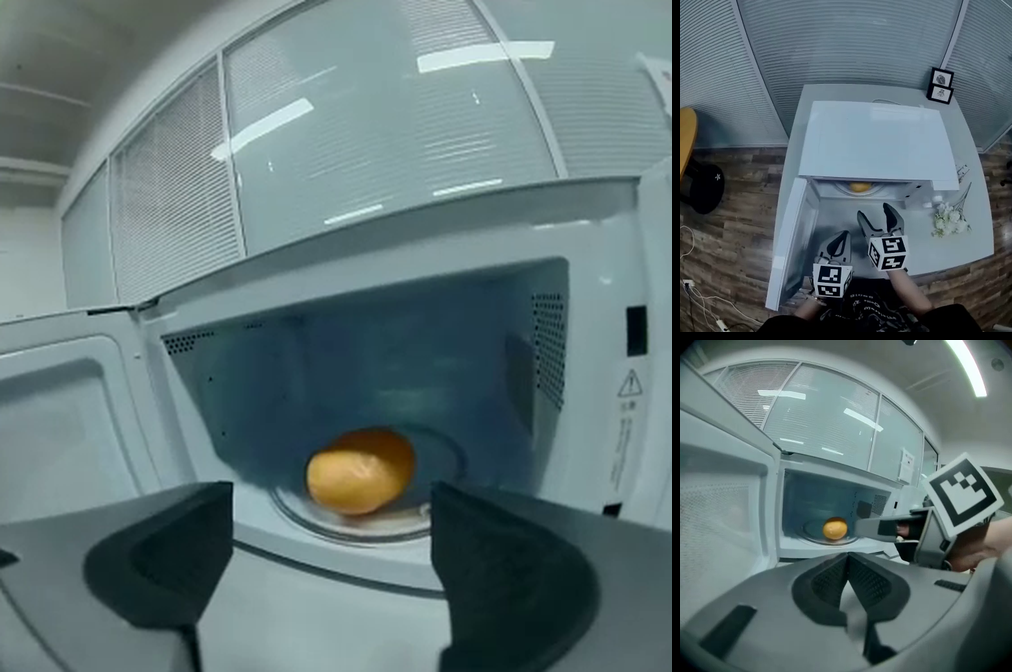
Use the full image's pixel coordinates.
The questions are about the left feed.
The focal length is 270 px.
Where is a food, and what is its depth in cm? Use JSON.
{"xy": [361, 472], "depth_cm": 18.4}
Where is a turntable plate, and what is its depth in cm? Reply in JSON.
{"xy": [384, 524], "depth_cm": 18.6}
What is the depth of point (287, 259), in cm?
14.4
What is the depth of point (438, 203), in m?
0.106
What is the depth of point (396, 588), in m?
0.168
